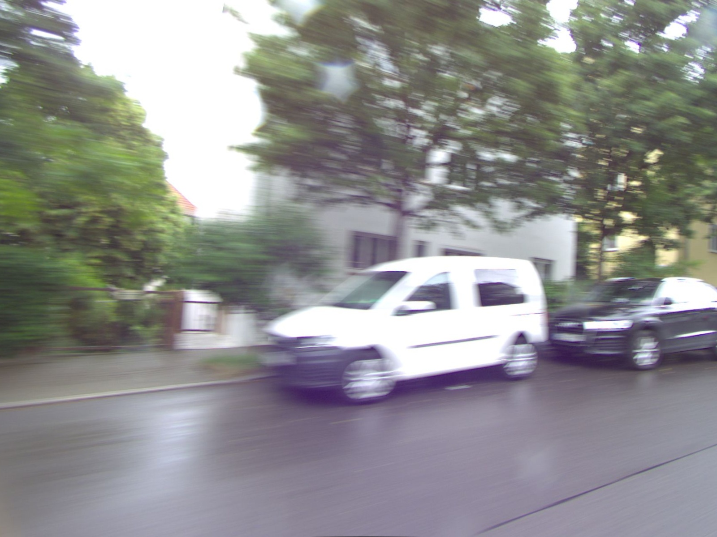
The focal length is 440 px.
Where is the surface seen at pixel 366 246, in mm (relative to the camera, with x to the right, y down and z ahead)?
(289, -714, 15019)

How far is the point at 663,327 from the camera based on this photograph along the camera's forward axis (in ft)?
26.2

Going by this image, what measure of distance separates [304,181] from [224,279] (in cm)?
384

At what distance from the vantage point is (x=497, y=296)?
6344 mm

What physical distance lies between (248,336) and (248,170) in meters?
3.98

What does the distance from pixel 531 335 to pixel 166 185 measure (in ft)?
81.8

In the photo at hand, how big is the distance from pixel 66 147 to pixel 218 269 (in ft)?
24.3

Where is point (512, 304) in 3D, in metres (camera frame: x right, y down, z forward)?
(2.35, 0.53, 6.64)

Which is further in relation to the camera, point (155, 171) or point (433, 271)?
point (155, 171)

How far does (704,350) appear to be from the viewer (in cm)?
868

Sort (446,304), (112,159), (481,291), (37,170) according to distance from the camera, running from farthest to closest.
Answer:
(112,159) → (37,170) → (481,291) → (446,304)

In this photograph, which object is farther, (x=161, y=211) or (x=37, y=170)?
(x=161, y=211)

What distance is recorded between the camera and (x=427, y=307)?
18.9 feet

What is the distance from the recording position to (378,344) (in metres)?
5.46

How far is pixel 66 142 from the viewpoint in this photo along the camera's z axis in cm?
1061

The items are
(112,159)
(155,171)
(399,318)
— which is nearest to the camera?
(399,318)

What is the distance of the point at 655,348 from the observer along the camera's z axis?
769cm

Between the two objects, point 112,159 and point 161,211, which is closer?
point 112,159

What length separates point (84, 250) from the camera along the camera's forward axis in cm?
2190

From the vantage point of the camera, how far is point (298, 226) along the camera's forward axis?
7.24 m

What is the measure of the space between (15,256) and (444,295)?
27.2 feet

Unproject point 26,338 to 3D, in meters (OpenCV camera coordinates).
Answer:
(-6.59, 1.34, 8.92)

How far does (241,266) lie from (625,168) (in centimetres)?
1156
